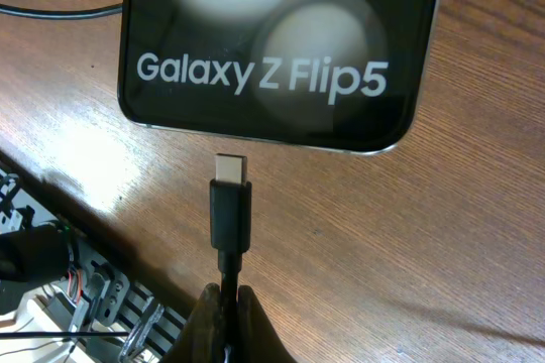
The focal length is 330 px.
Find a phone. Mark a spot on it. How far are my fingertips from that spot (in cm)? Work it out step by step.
Where the fingertips would meet: at (232, 301), depth ≈ 9.5 cm
Phone: at (293, 72), depth ≈ 7.0 cm
Forward = object depth − fingertip depth = 7.0 − 9.5 = -2.5 cm
Right of the fingertips ≈ 1.3 cm
Down from the fingertips ≈ -5.8 cm
Straight-line distance = √(forward² + right² + down²) = √((-2.5)² + 1.3² + (-5.8)²) = 6.4 cm
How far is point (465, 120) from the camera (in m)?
0.236
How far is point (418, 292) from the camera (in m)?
0.256
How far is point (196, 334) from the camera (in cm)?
6.4
